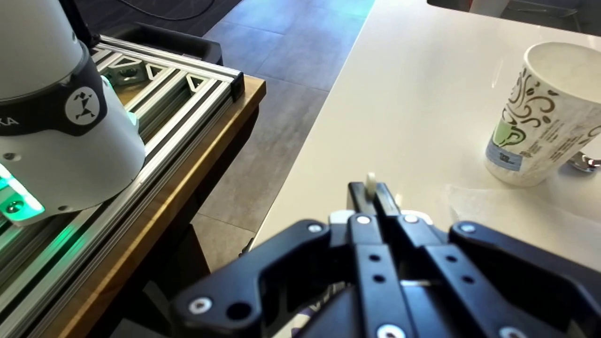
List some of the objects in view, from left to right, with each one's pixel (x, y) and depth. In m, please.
1. white paper cup: [552, 110]; 0.265 m
2. metal spoon: [580, 161]; 0.351 m

